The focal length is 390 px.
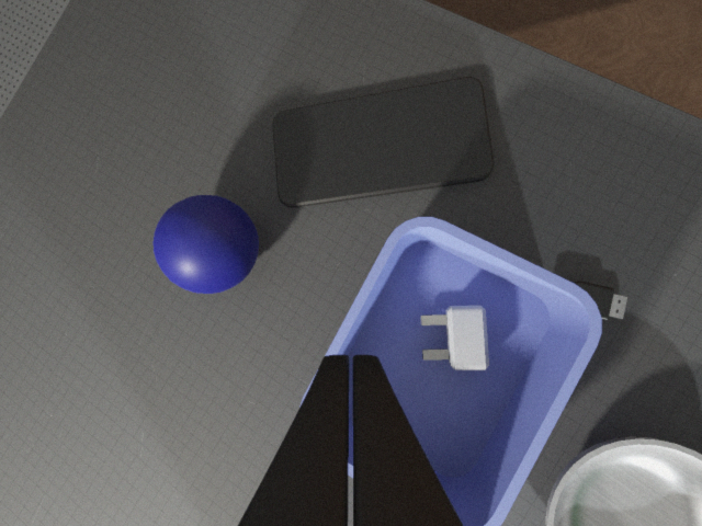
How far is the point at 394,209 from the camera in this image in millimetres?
278

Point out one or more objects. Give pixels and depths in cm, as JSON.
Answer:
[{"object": "bin", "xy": [472, 408], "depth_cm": 25.5}, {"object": "plug", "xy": [604, 299], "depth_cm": 24.2}, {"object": "charger", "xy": [461, 338], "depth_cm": 24.0}, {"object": "ball", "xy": [205, 243], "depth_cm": 23.2}]

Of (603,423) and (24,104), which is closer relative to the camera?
(603,423)

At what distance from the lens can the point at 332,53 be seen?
0.977 feet

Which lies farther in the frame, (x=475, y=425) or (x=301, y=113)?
(x=301, y=113)

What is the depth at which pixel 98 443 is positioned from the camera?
0.301m

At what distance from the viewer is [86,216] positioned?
322 mm

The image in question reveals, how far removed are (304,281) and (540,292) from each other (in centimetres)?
15.7

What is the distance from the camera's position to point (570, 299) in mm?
205

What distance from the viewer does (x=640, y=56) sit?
0.571m

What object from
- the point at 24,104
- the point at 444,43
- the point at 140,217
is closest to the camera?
the point at 444,43

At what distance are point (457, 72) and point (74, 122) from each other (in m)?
0.318

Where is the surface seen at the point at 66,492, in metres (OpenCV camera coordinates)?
(-0.221, 0.178, 0.302)

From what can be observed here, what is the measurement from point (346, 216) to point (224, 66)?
0.528 feet

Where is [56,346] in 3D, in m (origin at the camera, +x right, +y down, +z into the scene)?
(-0.238, 0.068, 0.315)

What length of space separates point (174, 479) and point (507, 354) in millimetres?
255

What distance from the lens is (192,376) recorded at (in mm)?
293

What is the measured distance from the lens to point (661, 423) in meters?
0.238
